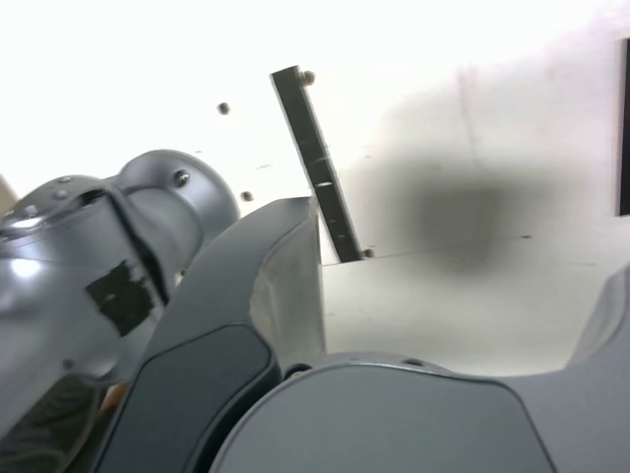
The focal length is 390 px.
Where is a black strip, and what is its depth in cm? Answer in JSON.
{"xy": [291, 96], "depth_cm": 25.0}
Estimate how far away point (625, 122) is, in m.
0.217
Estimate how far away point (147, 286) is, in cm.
23.3
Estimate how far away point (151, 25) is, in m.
0.246
